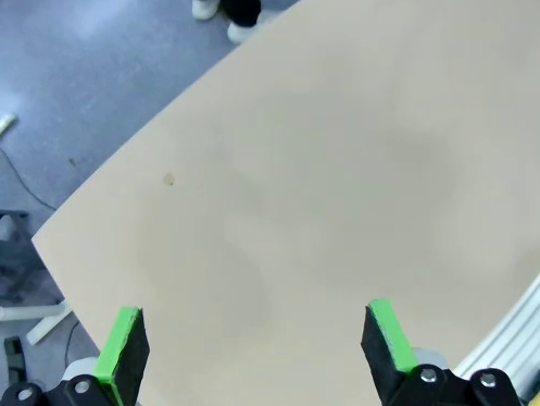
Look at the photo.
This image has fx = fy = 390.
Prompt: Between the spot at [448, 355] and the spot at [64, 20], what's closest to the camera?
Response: The spot at [448, 355] is nearer the lens.

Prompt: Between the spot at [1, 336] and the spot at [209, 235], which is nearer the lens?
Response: The spot at [209, 235], by the look of it.

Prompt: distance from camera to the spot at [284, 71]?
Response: The spot at [284, 71] sits about 60.6 centimeters away.

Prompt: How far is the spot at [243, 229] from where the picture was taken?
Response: It's roughly 56.4 centimeters from the lens.

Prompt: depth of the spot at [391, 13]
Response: Maybe 60.8 centimeters.

